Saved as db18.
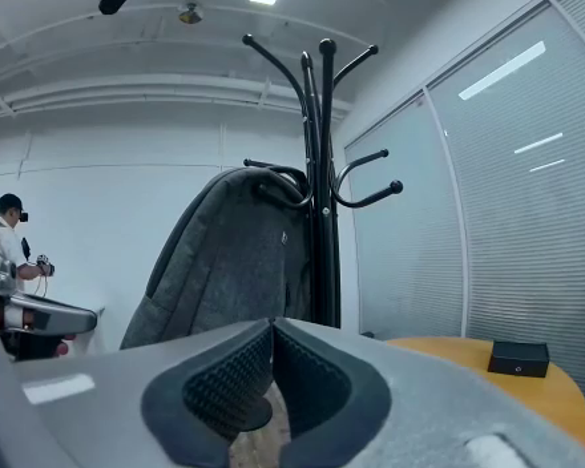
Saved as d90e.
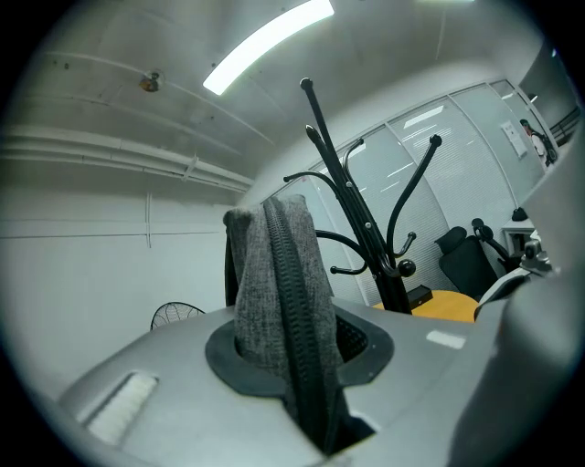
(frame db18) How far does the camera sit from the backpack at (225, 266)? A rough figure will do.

About 10 inches.

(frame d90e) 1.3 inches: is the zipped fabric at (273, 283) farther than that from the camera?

yes

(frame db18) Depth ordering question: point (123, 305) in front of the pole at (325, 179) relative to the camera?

no

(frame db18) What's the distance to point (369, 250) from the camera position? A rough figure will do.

I'd say 73 inches.

